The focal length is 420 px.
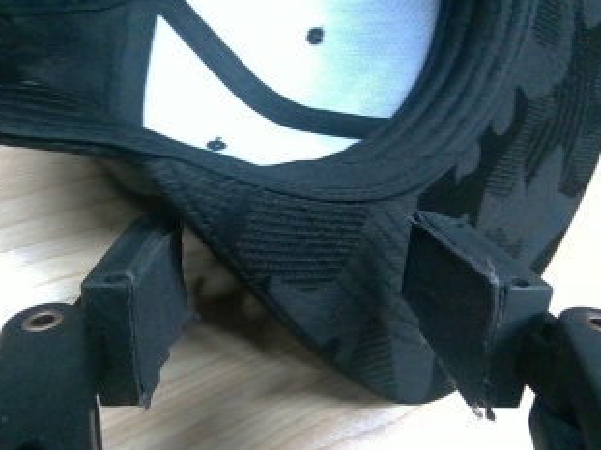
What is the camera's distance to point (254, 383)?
13.1cm

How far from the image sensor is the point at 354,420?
132 mm

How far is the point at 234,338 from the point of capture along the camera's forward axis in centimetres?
13.8

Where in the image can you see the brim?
[348,277]

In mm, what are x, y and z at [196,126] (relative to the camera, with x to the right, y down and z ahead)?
(-47, -44, 186)

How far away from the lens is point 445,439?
0.135 meters

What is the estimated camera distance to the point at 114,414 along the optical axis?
0.116m

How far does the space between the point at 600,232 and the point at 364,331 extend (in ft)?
0.471

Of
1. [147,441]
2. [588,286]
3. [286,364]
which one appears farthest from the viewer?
[588,286]

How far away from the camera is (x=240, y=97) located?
0.198m

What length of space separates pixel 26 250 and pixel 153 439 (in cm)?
7.9

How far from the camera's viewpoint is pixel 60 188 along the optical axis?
155mm

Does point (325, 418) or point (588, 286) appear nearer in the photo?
point (325, 418)

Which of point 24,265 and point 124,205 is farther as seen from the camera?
point 124,205

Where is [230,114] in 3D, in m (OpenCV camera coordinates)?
(-0.033, -0.051, 0.194)

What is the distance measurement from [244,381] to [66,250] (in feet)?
0.255

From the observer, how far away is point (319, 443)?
12.6 centimetres

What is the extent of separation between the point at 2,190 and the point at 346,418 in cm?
14.8
